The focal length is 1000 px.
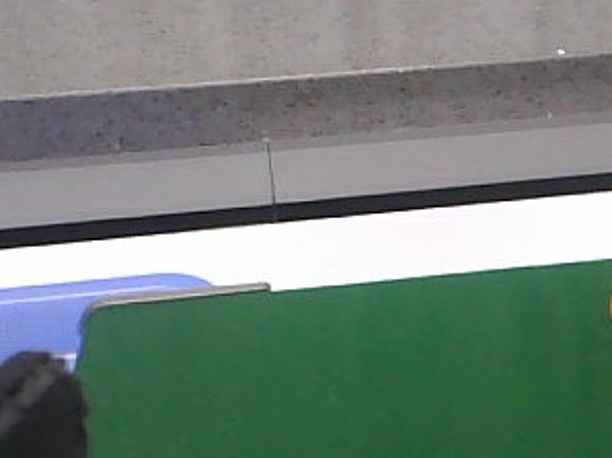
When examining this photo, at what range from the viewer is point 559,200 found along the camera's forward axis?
0.617 metres

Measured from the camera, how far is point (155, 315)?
1.434ft

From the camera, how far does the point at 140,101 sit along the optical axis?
1.892 ft

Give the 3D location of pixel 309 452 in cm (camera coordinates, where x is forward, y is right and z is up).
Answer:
(36.0, 0.1, -7.8)

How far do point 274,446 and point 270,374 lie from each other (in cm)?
3.9

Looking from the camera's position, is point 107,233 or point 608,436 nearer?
point 608,436

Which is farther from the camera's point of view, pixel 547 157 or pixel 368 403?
pixel 547 157

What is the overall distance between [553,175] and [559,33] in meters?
0.088

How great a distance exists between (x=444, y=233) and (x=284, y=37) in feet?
0.522

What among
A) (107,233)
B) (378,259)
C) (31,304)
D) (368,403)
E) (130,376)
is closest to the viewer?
(368,403)

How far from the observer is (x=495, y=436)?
357 millimetres

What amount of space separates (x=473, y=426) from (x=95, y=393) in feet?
0.474

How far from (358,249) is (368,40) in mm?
132

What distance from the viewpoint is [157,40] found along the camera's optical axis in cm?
64.0

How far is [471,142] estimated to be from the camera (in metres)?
0.599

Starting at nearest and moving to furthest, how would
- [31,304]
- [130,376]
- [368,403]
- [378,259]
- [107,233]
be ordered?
[368,403]
[130,376]
[31,304]
[378,259]
[107,233]

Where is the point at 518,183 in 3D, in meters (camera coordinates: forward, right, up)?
(0.616, 0.132, 0.028)

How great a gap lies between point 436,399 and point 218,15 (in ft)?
1.228

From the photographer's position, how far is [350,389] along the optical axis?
0.386 m

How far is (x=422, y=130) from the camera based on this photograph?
594 mm

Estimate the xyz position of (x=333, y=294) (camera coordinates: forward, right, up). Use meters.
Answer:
(0.439, 0.012, -0.028)

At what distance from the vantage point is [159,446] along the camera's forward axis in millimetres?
371
